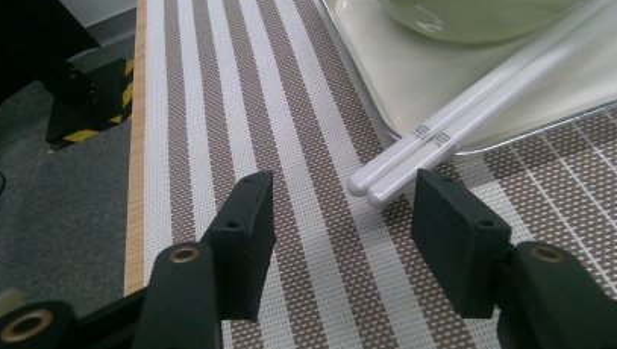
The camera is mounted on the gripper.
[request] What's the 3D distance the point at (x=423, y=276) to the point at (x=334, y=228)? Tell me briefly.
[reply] Roughly 3.7 cm in a straight line.
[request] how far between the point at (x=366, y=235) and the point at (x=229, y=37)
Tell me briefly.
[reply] Somewhere around 15.6 cm.
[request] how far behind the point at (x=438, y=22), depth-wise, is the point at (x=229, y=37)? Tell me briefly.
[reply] About 7.7 cm.
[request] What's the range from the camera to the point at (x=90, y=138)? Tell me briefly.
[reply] It's roughly 112.8 cm from the lens.
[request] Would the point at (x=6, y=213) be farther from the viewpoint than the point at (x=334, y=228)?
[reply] yes
